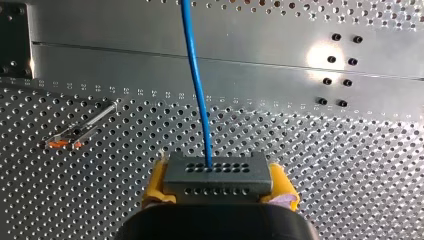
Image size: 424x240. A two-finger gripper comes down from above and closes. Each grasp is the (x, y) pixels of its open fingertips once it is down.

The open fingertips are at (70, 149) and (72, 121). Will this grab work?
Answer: Yes

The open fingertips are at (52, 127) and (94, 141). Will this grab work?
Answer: Yes

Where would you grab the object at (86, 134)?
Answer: [[53, 109], [91, 160]]

